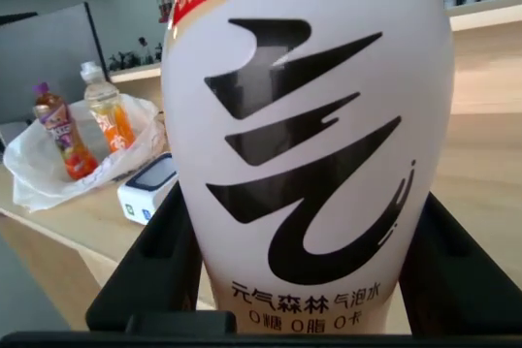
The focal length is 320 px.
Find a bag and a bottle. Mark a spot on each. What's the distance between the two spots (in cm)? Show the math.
Bag: pixel (45, 187), depth ≈ 68.4 cm
Bottle: pixel (103, 98), depth ≈ 67.3 cm
Difference in the image plane ≈ 23.3 cm
Depth difference = 68.4 - 67.3 = 1.1 cm
Straight-line distance = sqrt(difference in the image plane^2 + depth difference^2) = sqrt(23.3^2 + 1.1^2) = 23.3 cm
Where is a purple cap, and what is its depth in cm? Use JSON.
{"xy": [43, 91], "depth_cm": 68.7}
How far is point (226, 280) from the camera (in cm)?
8.5
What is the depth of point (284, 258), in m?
0.074
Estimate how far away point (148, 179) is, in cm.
49.5
